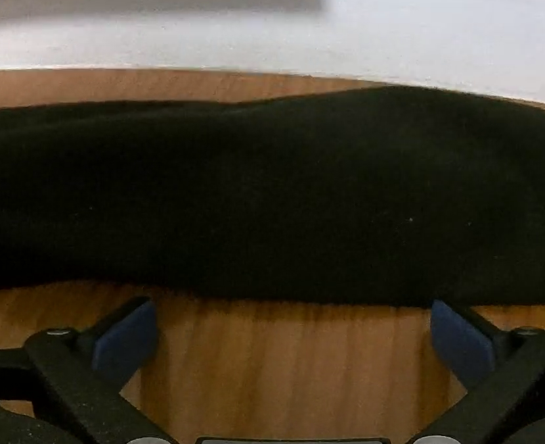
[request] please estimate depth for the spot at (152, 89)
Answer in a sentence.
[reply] It's about 280 millimeters away.
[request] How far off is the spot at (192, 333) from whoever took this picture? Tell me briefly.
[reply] 158 millimeters or so.
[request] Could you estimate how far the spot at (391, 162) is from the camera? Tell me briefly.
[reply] Depth: 159 millimeters.
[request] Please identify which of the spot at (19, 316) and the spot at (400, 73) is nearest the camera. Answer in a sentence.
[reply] The closer one is the spot at (19, 316).
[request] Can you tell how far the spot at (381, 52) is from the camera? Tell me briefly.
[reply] Around 272 millimeters.
